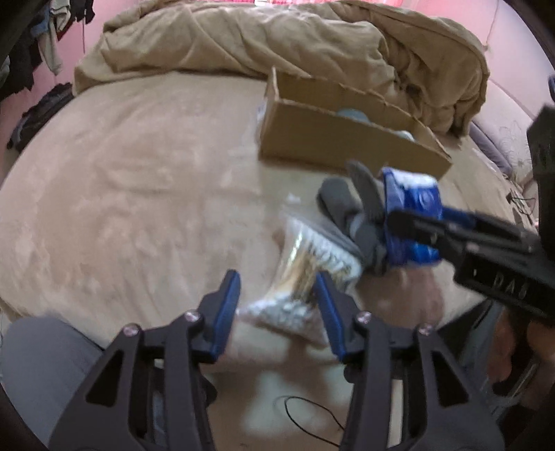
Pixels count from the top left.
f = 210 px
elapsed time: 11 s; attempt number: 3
the depth at the spot at pixel (374, 61)?
Around 32 centimeters
Who is nearer to the camera, the spot seen at (350, 208) or the spot at pixel (276, 166)?
The spot seen at (350, 208)
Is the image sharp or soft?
Slightly soft and blurry
How far is the cardboard box seen at (347, 146) from where the picture was taken?
Around 20 centimeters
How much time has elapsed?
11 seconds
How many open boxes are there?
There is one open box.
The spot at pixel (376, 220) — depth?
Around 15 centimeters
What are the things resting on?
They are on a bed with a beige cover.
